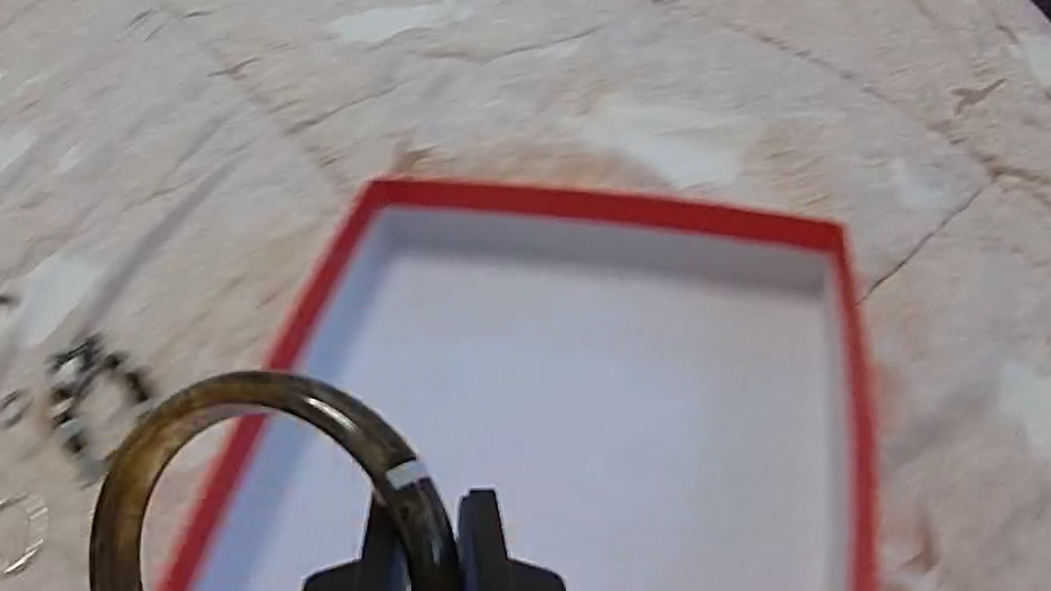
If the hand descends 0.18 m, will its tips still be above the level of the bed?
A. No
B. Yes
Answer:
A
